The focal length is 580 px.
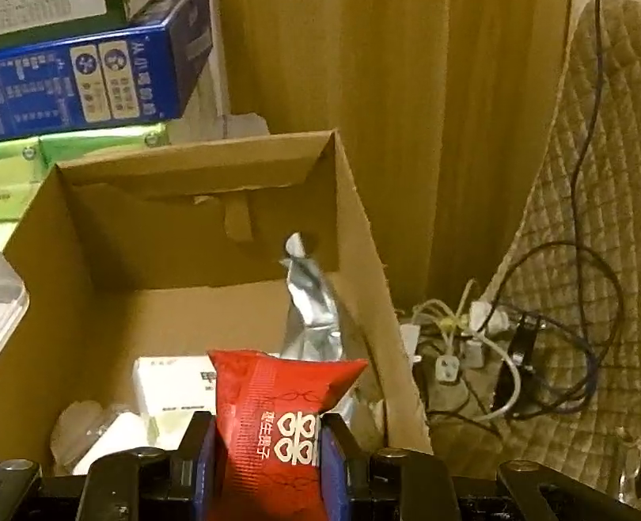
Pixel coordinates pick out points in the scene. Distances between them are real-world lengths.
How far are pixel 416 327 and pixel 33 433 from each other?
61.5 centimetres

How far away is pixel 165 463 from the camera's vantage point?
0.096 metres

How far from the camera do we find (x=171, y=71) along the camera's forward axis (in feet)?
1.577

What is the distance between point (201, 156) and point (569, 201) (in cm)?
51.3

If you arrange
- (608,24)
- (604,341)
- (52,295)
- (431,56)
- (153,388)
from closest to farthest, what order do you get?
(153,388) → (52,295) → (608,24) → (604,341) → (431,56)

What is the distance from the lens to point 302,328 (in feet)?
1.030

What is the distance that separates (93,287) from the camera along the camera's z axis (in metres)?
0.453

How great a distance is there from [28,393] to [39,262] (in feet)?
0.293

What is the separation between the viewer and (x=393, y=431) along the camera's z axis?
258mm

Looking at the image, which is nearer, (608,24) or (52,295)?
(52,295)

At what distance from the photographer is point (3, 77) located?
47.0cm

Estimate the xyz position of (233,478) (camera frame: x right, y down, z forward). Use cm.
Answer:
(-1.9, 4.9, 12.5)

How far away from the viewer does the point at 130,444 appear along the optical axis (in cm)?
30.3

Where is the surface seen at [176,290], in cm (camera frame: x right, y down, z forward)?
(-11.5, 2.4, 46.4)

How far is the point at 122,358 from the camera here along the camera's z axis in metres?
0.409

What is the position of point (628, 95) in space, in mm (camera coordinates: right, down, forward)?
(355, -189, 595)

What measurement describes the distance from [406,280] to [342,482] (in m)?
0.885

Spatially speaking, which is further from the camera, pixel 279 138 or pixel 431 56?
pixel 431 56

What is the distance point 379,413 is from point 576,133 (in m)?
0.566

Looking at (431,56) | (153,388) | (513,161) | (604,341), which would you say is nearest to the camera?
(153,388)

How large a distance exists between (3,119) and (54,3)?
5.01 inches

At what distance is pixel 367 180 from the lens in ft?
2.765

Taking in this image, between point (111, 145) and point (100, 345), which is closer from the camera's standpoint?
point (100, 345)
